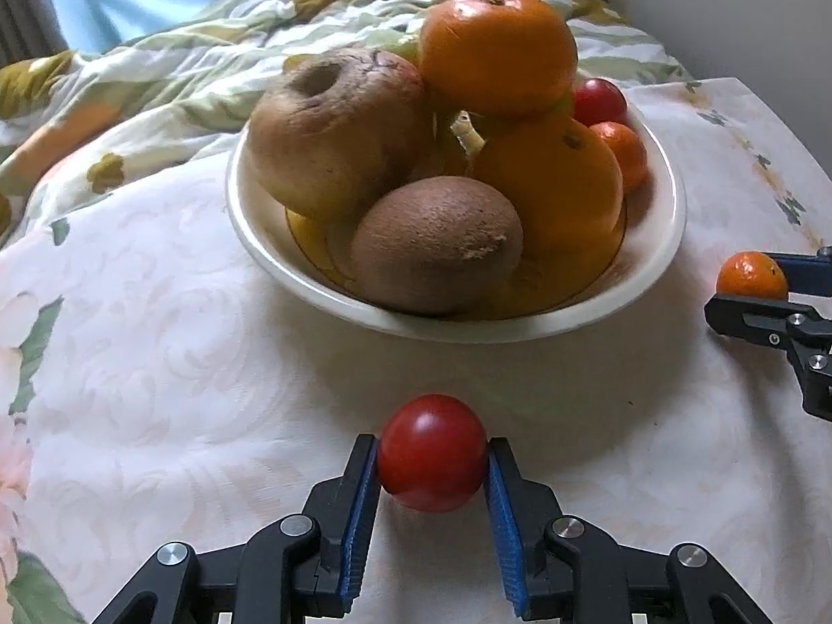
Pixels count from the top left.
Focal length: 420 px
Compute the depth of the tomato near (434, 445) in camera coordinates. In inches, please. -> 4.1 in.
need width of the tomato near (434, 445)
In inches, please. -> Something like 1.2 in.
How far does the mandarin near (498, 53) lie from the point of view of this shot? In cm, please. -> I'd estimate 10.7 cm.
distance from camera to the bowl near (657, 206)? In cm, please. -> 15.6 cm.
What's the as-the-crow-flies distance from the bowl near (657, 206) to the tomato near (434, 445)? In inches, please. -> That's roughly 5.4 in.
